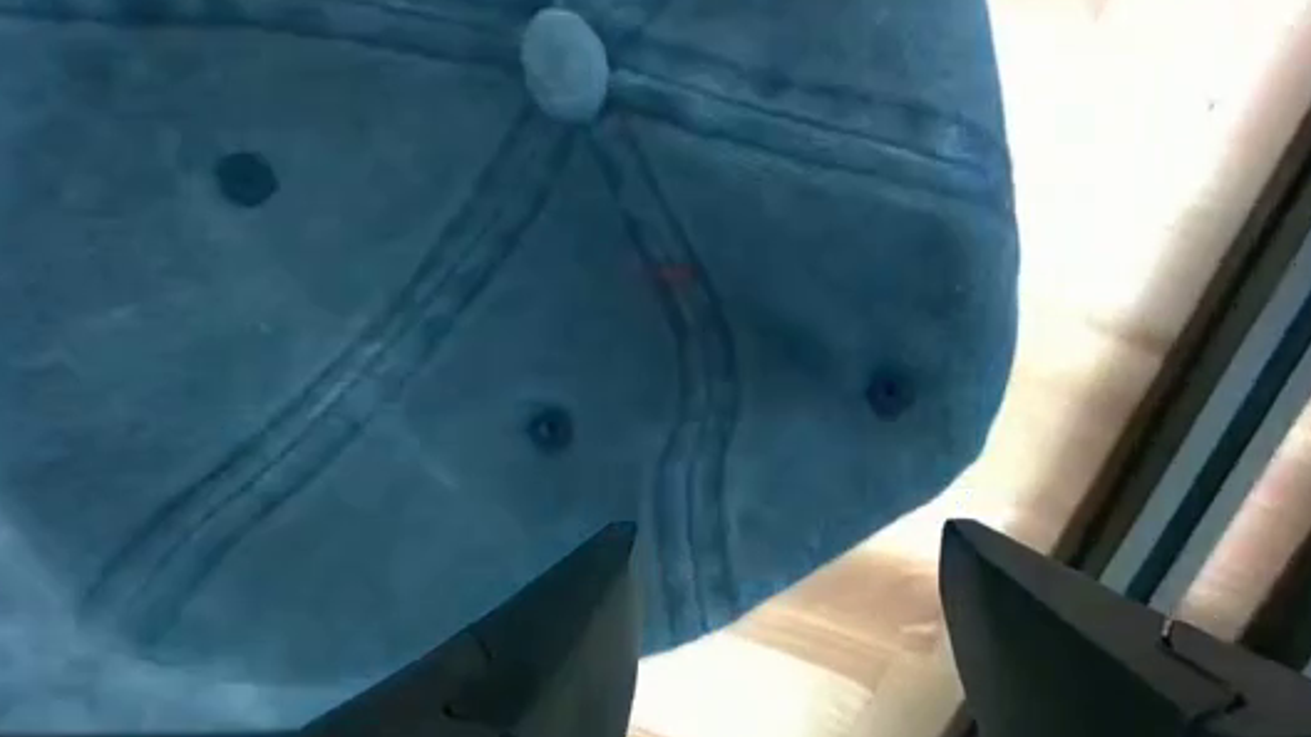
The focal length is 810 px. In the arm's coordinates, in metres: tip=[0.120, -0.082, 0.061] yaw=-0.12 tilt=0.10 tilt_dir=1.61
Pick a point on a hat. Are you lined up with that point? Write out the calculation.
Hat: pixel (453, 271)
Spot straight below the gripper: (797, 487)
Offset right in the image: about -0.060 m
Offset up in the image: about 0.036 m
Image right, in the arm's axes = (cos(yaw), sin(yaw)) = (cos(-0.12), sin(-0.12)) = (0.993, -0.120)
Image up, in the arm's axes = (-sin(yaw), cos(yaw)) = (0.120, 0.993)
Move = offset right * image right + offset up * image up = -0.060 * (0.993, -0.120) + 0.036 * (0.120, 0.993) = (-0.055, 0.043) m
Target = tip + move = (0.120, -0.082) + (-0.055, 0.043) = (0.065, -0.039) m
Distance to move = sqrt((-0.055)^2 + 0.043^2) = 0.070 m
Lined up (within 0.02 m)? 0.070 >= 0.02, so no
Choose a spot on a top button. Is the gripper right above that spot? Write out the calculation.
Top button: pixel (564, 48)
Spot straight below the gripper: (797, 487)
Offset right in the image: about -0.039 m
Offset up in the image: about 0.072 m
Image right, in the arm's axes = (cos(yaw), sin(yaw)) = (cos(-0.12), sin(-0.12)) = (0.993, -0.120)
Image up, in the arm's axes = (-sin(yaw), cos(yaw)) = (0.120, 0.993)
Move = offset right * image right + offset up * image up = -0.039 * (0.993, -0.120) + 0.072 * (0.120, 0.993) = (-0.030, 0.076) m
Target = tip + move = (0.120, -0.082) + (-0.030, 0.076) = (0.090, -0.006) m
Distance to move = sqrt((-0.030)^2 + 0.076^2) = 0.082 m
Lined up (within 0.02 m)? 0.082 >= 0.02, so no
